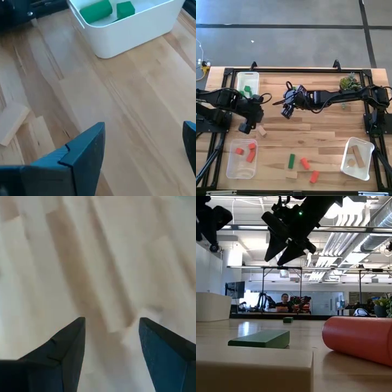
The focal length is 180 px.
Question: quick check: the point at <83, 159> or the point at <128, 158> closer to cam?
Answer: Looking at the point at <83, 159> and the point at <128, 158>, the camera sits closer to the point at <83, 159>.

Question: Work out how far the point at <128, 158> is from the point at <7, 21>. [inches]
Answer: The distance of the point at <128, 158> from the point at <7, 21> is about 13.4 inches.

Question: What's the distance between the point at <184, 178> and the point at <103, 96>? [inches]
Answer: From the point at <184, 178> to the point at <103, 96> it is 6.9 inches.

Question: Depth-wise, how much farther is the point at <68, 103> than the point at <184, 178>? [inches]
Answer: Along the depth axis, the point at <68, 103> lies beyond the point at <184, 178> by 3.0 inches.

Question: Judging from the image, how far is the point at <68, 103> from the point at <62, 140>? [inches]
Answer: The straight-line distance between the point at <68, 103> and the point at <62, 140> is 2.4 inches.

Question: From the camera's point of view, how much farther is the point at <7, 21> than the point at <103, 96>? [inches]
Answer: The camera's distance to the point at <7, 21> is greater than its distance to the point at <103, 96> by 2.9 inches.

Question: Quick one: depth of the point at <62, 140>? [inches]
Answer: In camera coordinates, the point at <62, 140> has a depth of 10.8 inches.

